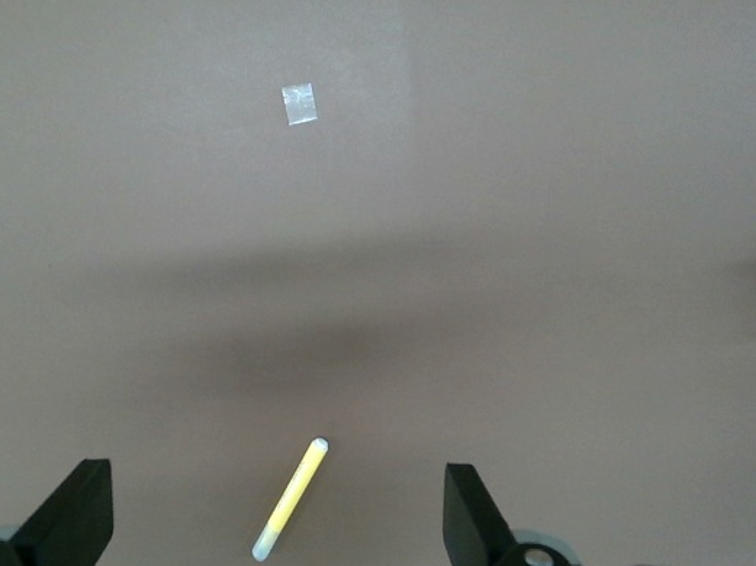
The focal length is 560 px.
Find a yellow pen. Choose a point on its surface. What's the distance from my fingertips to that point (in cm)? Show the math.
Where the fingertips would meet: pixel (279, 474), depth ≈ 16.4 cm
Yellow pen: pixel (289, 497), depth ≈ 51.2 cm
Forward = object depth - fingertip depth = 51.2 - 16.4 = 34.8 cm
Right of the fingertips ≈ -1.3 cm
Down from the fingertips ≈ 15.3 cm
Straight-line distance = √(forward² + right² + down²) = √(34.8² + (-1.3)² + 15.3²) = 38.0 cm
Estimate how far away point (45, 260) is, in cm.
48.0
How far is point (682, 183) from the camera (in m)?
0.479
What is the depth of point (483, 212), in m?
0.480
